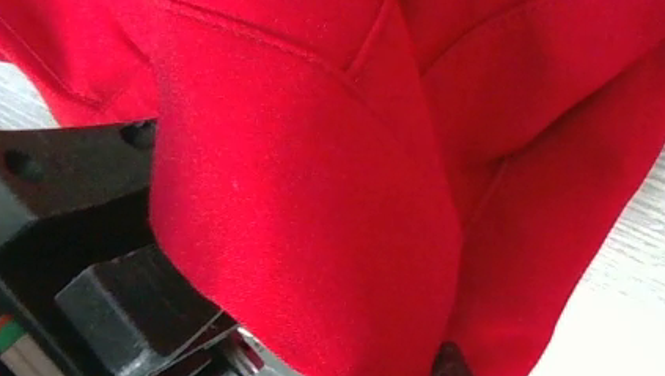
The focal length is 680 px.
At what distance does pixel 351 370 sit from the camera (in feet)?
0.34

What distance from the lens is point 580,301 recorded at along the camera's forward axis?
234mm

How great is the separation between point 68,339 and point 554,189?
0.380 feet

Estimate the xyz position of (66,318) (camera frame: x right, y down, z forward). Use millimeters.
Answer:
(-51, 26, 138)

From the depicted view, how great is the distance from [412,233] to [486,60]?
0.07m

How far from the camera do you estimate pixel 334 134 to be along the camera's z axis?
11.0 centimetres

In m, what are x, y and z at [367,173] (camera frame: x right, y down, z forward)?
(0.006, -0.002, 0.113)

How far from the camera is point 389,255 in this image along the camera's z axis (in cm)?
11.3

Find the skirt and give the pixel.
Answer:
[404,87]

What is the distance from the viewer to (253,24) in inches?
4.27

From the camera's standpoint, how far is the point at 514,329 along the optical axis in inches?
6.37

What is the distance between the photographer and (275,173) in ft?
0.35

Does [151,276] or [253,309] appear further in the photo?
[151,276]

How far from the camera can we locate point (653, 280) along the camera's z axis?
213mm

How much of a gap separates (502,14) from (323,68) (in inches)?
2.79

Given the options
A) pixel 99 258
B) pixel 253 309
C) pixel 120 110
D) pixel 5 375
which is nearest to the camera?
pixel 253 309

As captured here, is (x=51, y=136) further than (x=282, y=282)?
Yes
